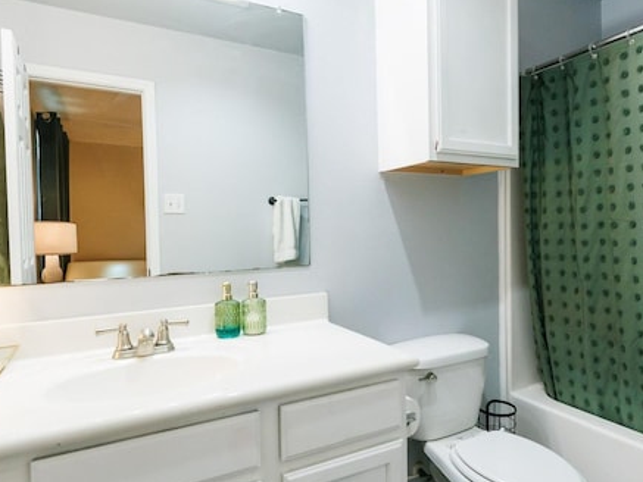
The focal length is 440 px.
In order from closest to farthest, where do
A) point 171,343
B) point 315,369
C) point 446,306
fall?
point 315,369 < point 171,343 < point 446,306

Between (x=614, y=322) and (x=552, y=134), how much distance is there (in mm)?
838

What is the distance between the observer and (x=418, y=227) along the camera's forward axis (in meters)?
1.78

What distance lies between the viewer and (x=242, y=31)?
4.89ft

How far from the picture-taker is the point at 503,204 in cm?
201

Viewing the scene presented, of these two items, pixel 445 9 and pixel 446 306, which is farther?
pixel 446 306

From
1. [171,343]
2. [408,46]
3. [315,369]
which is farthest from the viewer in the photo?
[408,46]

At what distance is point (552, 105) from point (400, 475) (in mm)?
1646

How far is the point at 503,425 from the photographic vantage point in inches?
76.5

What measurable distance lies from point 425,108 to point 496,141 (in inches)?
12.4

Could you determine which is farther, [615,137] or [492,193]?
[492,193]

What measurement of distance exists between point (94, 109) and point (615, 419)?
2.15 m

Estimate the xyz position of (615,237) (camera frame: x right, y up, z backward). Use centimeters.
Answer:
(116, 1, -164)

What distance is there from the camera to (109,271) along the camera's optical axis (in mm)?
1328

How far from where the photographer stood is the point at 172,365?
1213 millimetres

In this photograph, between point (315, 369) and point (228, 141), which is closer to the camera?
point (315, 369)

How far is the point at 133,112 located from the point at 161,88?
0.11m

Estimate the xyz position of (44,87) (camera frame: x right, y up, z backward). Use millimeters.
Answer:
(-747, 417, -1270)

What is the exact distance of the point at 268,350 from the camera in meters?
1.22

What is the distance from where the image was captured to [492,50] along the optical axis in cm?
153

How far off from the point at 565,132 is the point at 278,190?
1.27 metres

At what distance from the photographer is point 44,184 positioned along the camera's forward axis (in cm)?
127

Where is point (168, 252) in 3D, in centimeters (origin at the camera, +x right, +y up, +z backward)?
(-46, -3, -138)
